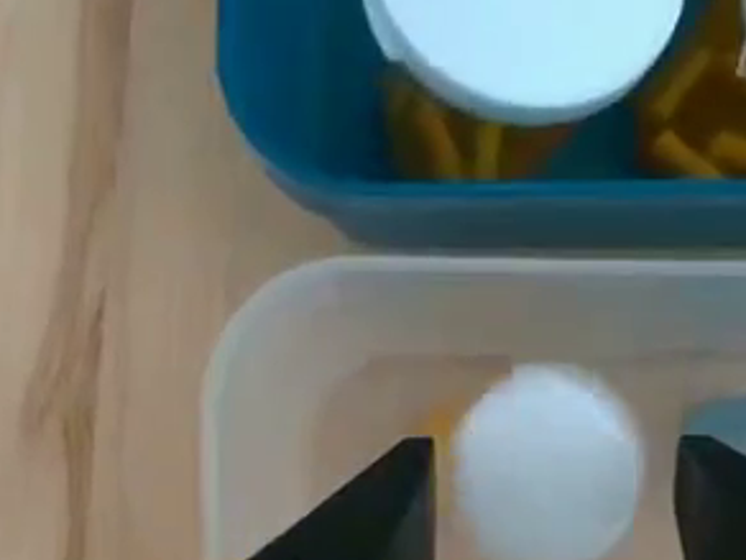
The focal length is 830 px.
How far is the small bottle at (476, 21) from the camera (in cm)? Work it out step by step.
Real span ~ 4.2 cm
Endpoints: (369, 21), (675, 21)
Span in pixels = 675 - 369 = 306 px
Depth = focal length * real span / span in pixels = 830 * 4.2 / 306 = 11.4 cm
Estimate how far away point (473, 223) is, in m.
0.125
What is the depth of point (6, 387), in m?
0.160
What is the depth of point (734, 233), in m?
0.149
